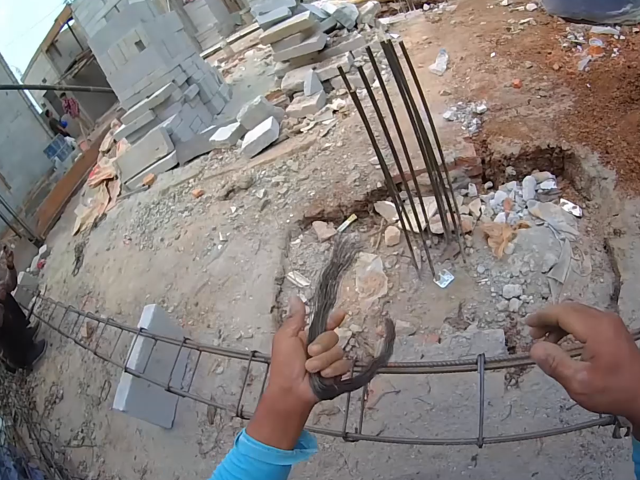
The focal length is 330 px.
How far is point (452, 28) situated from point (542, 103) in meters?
1.127

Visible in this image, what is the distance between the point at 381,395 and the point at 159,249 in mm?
1262

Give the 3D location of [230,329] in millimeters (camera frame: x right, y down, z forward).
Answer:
(-288, 295, 1003)

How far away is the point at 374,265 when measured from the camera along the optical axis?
1.012 metres

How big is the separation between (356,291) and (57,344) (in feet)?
6.175

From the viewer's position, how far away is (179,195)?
1.722m

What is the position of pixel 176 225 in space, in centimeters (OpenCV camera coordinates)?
(-72.8, -6.2, 153.9)

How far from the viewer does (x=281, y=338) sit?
0.377 m

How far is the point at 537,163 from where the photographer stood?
2.807ft

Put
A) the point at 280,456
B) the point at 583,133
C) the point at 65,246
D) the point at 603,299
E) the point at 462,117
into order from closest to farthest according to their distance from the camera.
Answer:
the point at 280,456 < the point at 603,299 < the point at 583,133 < the point at 462,117 < the point at 65,246

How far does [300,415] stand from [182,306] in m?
0.981

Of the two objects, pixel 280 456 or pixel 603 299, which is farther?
pixel 603 299

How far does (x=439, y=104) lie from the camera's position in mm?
1248

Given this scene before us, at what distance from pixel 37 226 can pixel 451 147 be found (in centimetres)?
374.0

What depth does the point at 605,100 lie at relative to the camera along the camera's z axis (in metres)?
0.694

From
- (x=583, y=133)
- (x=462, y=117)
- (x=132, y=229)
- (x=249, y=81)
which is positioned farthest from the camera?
(x=249, y=81)

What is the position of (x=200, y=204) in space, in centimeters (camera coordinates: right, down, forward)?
(-61.2, -17.3, 156.8)

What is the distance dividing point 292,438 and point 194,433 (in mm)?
687

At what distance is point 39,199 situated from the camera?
13.051 ft

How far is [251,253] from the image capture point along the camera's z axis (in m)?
1.164

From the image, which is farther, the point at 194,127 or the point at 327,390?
the point at 194,127

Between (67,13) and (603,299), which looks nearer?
(603,299)

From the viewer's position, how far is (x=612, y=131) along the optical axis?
2.105 feet
